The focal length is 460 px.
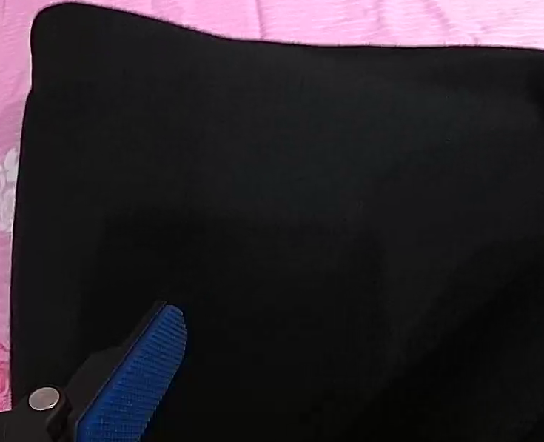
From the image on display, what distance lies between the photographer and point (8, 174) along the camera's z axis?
208mm

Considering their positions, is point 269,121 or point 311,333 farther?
point 269,121

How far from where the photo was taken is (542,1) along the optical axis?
0.886 feet

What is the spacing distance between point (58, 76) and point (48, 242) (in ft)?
0.257

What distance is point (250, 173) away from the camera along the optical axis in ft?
0.559

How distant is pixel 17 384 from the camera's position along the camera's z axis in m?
0.144

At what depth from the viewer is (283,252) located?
160mm

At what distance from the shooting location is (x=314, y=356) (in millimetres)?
147

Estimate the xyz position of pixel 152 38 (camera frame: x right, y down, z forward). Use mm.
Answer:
(-58, -81, 193)

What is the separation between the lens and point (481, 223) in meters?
0.157

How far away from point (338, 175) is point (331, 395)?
8.0 cm

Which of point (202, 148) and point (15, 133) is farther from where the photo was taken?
point (15, 133)

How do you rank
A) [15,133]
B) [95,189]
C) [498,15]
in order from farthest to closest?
1. [498,15]
2. [15,133]
3. [95,189]

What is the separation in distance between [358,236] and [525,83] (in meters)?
0.105

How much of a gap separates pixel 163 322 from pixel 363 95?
123 millimetres

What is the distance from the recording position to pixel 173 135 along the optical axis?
17.7 centimetres

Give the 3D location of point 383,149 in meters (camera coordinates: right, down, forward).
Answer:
(0.043, -0.028, 0.171)

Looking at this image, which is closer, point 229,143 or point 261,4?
point 229,143

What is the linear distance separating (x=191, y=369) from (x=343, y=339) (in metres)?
0.052

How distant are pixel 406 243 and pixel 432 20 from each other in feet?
0.582

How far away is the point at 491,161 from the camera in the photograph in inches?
6.50

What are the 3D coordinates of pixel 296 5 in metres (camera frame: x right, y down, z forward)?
(0.012, -0.134, 0.264)

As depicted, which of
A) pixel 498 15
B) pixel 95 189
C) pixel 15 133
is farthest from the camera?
pixel 498 15
